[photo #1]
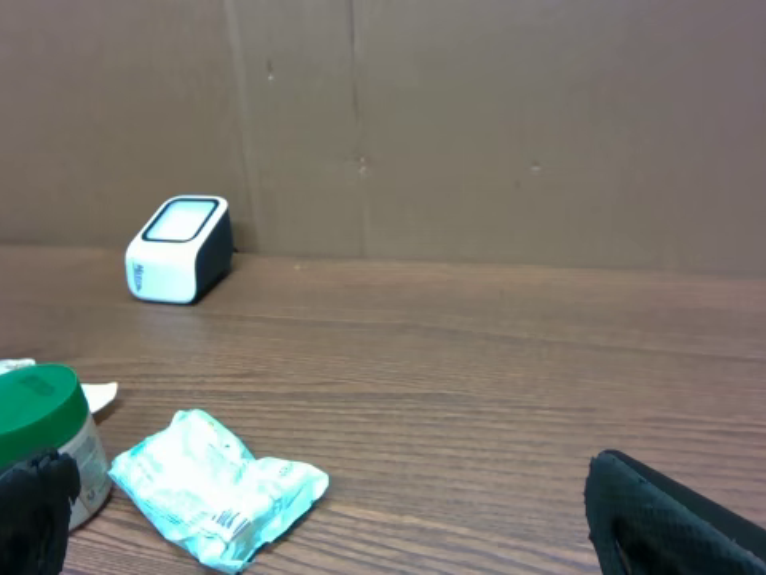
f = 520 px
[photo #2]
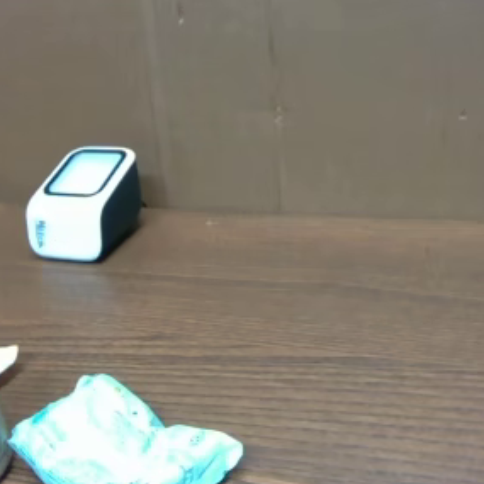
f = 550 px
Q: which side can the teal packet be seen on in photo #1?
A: left
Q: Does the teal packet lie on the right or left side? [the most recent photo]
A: left
